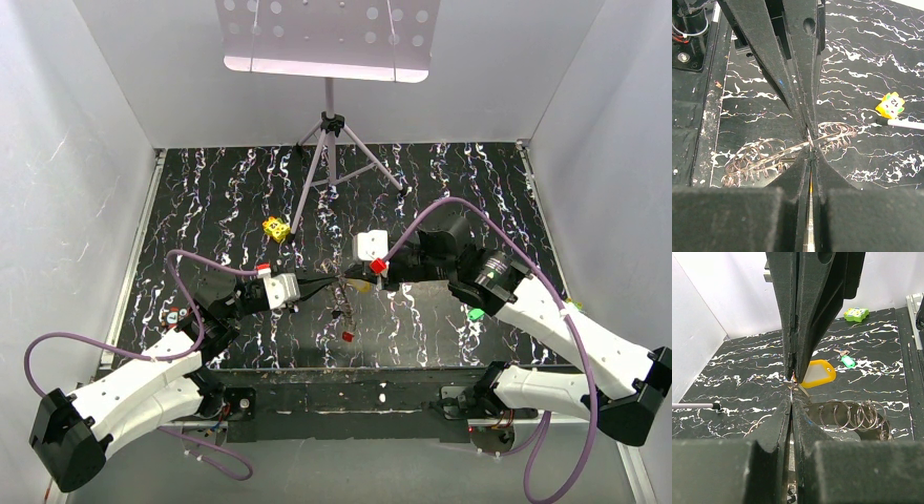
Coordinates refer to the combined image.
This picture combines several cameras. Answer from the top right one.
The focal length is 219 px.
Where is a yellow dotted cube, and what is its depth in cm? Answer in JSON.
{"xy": [890, 103], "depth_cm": 52.1}
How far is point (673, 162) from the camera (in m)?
0.36
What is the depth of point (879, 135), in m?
0.51
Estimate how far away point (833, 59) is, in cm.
53.0
